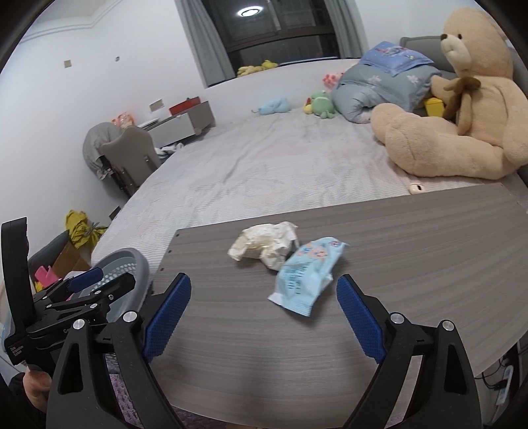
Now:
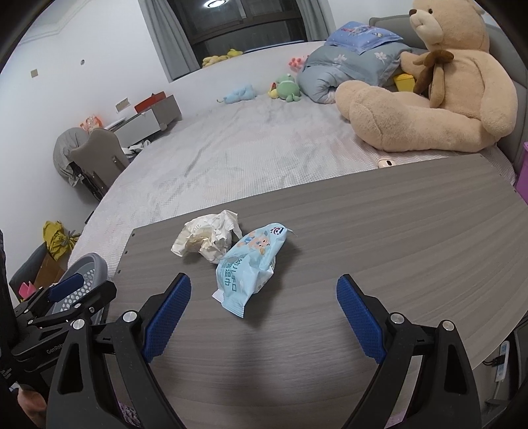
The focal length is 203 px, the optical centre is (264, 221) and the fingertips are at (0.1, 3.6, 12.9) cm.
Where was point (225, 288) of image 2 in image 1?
[286, 291]
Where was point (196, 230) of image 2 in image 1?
[255, 237]
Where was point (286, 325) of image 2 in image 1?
[335, 326]
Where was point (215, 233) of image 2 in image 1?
[276, 242]
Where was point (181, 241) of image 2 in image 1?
[238, 246]
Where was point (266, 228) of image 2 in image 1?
[323, 241]
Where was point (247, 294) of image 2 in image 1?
[314, 296]
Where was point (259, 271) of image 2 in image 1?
[323, 277]
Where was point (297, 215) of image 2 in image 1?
[344, 231]
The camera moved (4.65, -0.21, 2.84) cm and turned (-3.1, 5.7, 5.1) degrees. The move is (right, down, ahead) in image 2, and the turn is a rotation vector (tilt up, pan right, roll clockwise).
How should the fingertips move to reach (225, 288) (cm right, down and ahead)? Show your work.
Same point in image 1: (286, 291)
Lens distortion: too large to triangulate
Depth by eye: about 18.1 cm
Right of the camera: about -3.7 cm
Down from the camera: about 6.4 cm
Offset = (right, down, depth) - fingertips = (-3.7, 6.4, 18.1) - (0.1, 3.6, 12.9) = (-3.8, 2.8, 5.2) cm
Between the fingers? no
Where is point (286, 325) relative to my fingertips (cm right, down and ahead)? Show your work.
Same point in image 1: (335, 326)
Lens distortion: too large to triangulate
Depth by eye: about 16.8 cm
Right of the camera: about 2.1 cm
Down from the camera: about 9.6 cm
Offset = (right, down, depth) - fingertips = (2.1, 9.6, 16.8) - (0.1, 3.6, 12.9) = (2.0, 6.0, 3.9) cm
Between the fingers? no
